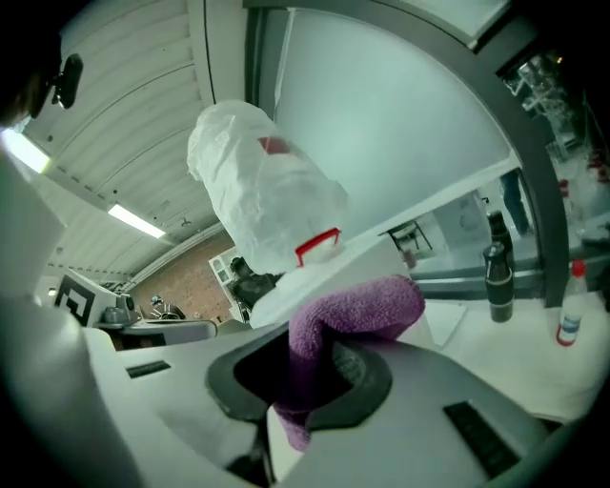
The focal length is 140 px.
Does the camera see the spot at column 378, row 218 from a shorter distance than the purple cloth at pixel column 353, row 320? No
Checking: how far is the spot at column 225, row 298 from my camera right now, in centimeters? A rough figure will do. 289 centimeters
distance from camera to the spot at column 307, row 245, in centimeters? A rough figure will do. 25 centimeters
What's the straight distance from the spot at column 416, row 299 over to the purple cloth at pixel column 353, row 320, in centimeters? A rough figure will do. 4 centimeters
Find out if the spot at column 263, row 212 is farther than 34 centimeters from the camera No
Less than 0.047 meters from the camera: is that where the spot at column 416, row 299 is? No
